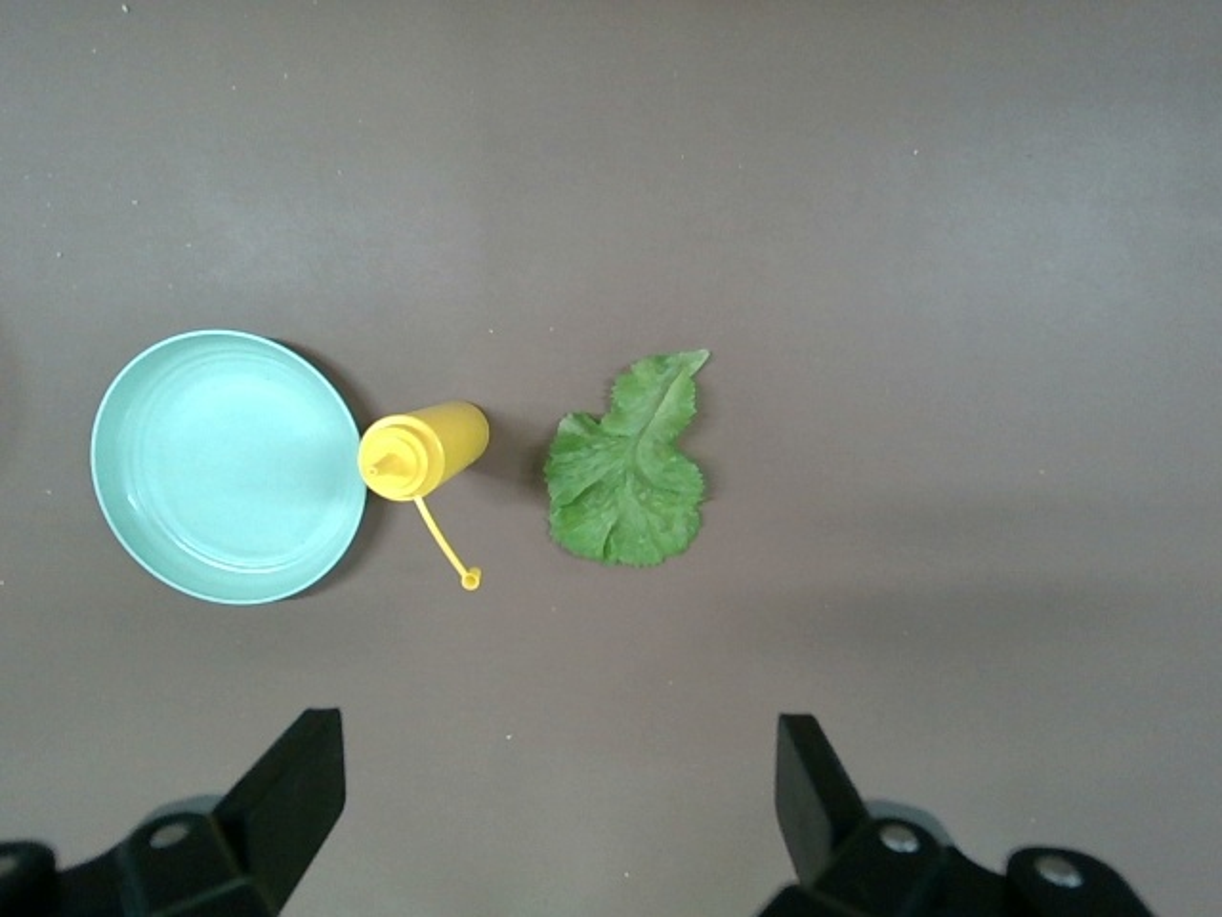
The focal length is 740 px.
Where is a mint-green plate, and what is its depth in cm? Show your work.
Location: (226, 478)
Opposite edges: (229, 331), (229, 602)
Apparent size = 602 - 331 = 271 px
True size ≈ 19.7 cm
Distance = focal length × true size / apparent size = 740 × 19.7 / 271 = 53.8 cm
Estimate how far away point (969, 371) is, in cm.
52.2
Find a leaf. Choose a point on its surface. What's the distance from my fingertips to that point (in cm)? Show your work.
Where the fingertips would meet: at (566, 730), depth ≈ 16.4 cm
Leaf: at (625, 491), depth ≈ 53.6 cm
Ahead = object depth - fingertip depth = 53.6 - 16.4 = 37.2 cm
Right of the fingertips ≈ 1.8 cm
Down from the fingertips ≈ -3.8 cm
Distance = √(ahead² + right² + down²) = √(37.2² + 1.8² + (-3.8)²) = 37.4 cm
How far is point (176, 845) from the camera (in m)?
0.103
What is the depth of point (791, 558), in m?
0.548
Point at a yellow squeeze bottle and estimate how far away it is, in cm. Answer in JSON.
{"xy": [417, 449], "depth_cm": 39.0}
